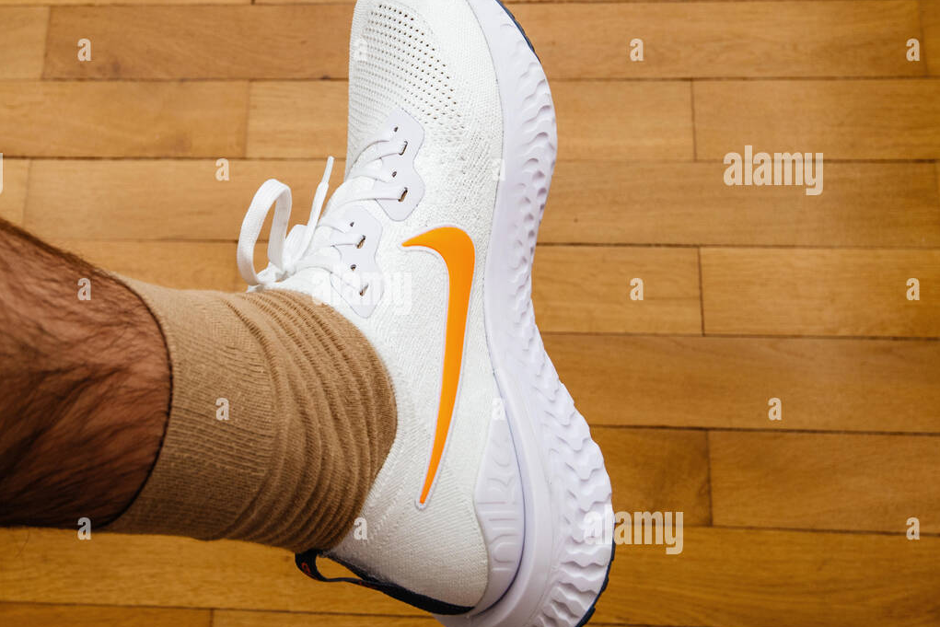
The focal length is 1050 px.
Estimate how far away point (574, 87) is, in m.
0.590
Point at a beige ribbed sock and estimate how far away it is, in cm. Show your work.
Pixel: (264, 419)
Endpoints: (259, 541), (266, 292)
Apparent size = √((266 − 259)² + (541 − 292)²) = 249 px
True size ≈ 8.5 cm
Depth = focal length × true size ÷ apparent size = 1050 × 8.5 ÷ 249 = 35.8 cm
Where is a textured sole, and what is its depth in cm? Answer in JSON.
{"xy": [528, 392], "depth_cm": 45.5}
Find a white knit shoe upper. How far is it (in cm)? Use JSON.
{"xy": [408, 284], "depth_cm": 43.9}
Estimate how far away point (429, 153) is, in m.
0.481
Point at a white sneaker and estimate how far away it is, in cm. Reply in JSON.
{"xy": [453, 318], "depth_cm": 44.4}
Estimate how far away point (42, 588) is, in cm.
55.7
